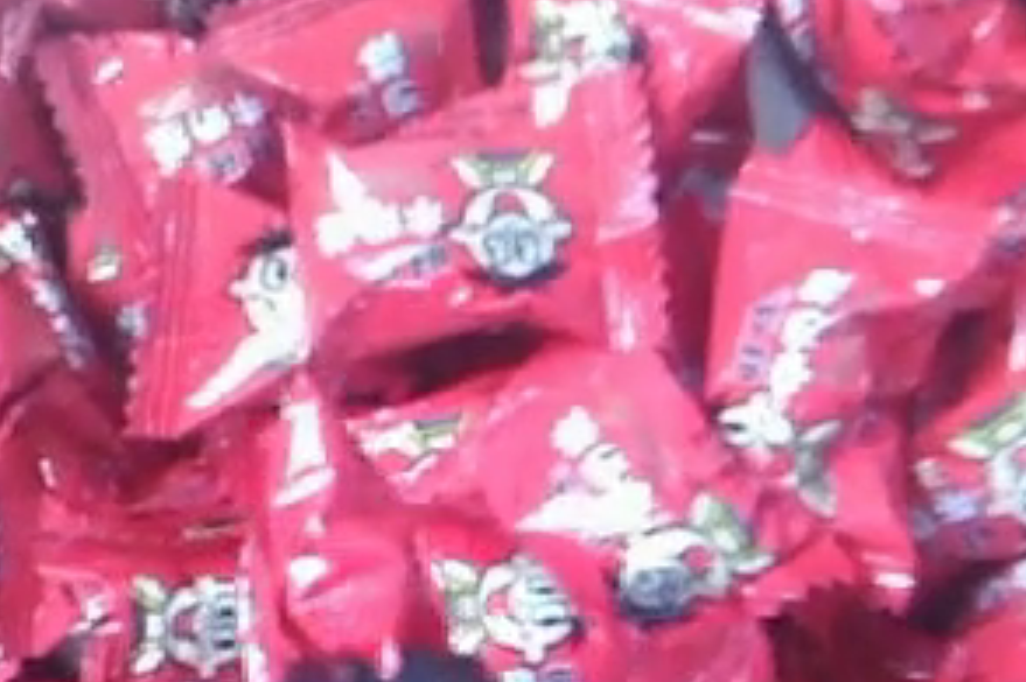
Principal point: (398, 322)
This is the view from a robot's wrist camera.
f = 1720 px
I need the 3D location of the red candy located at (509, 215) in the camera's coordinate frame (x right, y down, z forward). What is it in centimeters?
[1.2, -1.1, 18.2]
